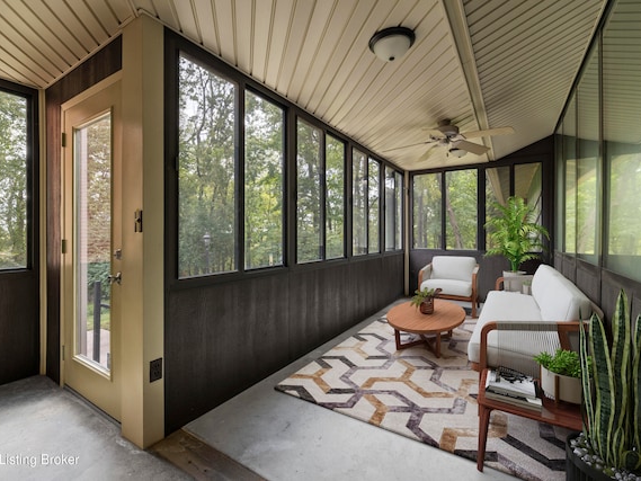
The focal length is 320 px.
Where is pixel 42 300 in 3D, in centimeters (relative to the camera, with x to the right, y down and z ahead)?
(-241, 52, 275)

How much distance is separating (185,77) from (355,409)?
2.56 m

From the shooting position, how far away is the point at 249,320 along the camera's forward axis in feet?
8.58

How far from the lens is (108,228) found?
7.11ft

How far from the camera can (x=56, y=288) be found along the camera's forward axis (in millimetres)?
2620

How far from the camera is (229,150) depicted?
8.08 feet

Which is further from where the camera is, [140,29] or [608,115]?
[608,115]

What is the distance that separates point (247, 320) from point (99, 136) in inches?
67.8

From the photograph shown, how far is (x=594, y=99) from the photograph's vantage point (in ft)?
8.50

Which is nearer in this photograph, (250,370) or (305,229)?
(250,370)

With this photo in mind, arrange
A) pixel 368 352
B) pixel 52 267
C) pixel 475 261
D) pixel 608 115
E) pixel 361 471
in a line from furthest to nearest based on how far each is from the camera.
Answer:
pixel 475 261, pixel 368 352, pixel 52 267, pixel 608 115, pixel 361 471

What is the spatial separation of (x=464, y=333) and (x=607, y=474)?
2941 mm

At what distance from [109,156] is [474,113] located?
139 inches

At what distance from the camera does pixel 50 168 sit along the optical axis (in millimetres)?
2678

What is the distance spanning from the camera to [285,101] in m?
3.01

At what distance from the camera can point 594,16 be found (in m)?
2.30

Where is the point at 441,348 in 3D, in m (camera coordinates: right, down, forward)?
(1.26, 1.14, 3.42)

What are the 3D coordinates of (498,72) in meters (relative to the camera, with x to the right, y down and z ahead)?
(1.53, -1.45, 2.82)

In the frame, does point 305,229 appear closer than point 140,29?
No

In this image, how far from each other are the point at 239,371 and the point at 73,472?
3.59 ft

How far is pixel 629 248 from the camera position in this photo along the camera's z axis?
5.74ft

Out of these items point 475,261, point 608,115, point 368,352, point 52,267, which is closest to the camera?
point 608,115

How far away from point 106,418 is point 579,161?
4494 millimetres
